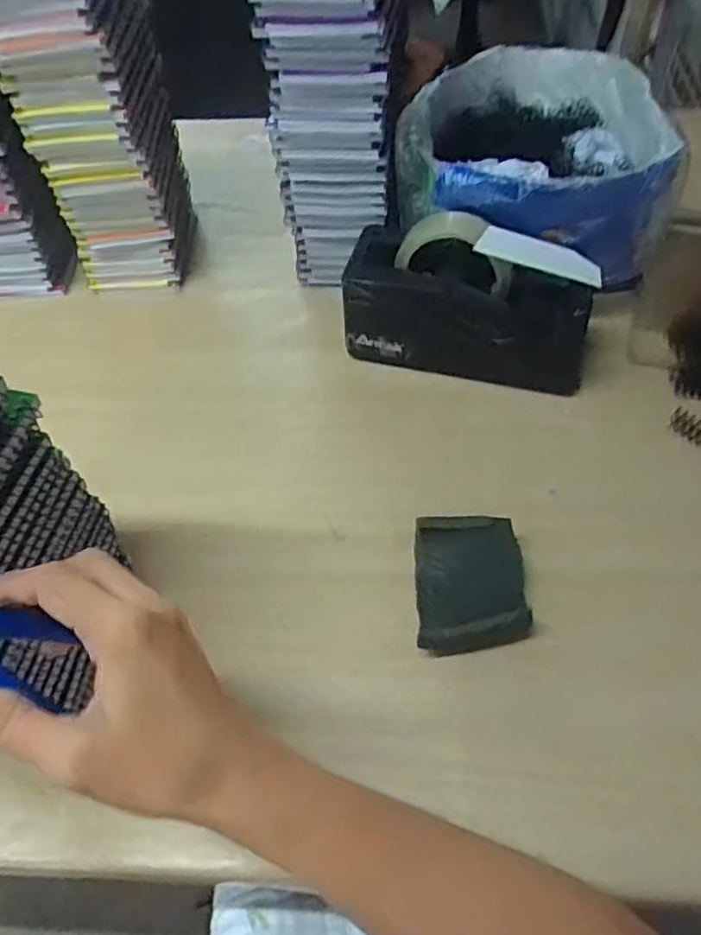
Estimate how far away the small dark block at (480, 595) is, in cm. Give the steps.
Endpoints: (470, 516), (470, 653)
Actual span: about 9.2 cm
Span in the image = 653 - 516 = 137 px
Focal length: about 670 px
Depth = focal length * actual span / span in the image = 670 * 9.2 / 137 = 45.0 cm
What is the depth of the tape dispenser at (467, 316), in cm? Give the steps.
Endpoints: (341, 285), (587, 329)
Actual span: about 20.3 cm
Span in the image = sqrt((587 - 341)^2 + (329 - 285)^2) = 250 px
Depth = focal length * actual span / span in the image = 670 * 20.3 / 250 = 54.4 cm
